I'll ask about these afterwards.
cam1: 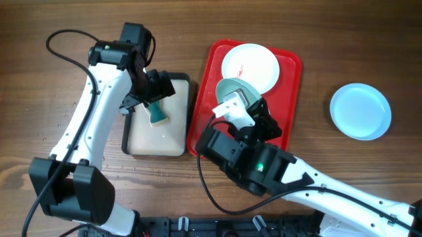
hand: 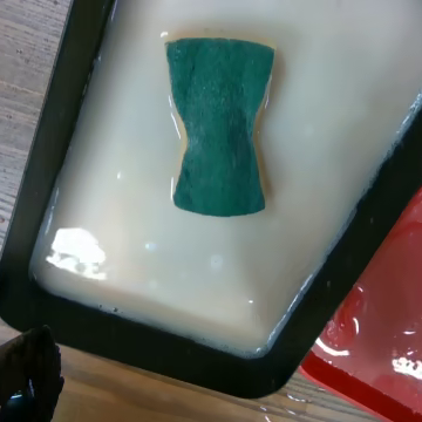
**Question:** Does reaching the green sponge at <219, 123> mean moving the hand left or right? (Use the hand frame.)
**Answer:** left

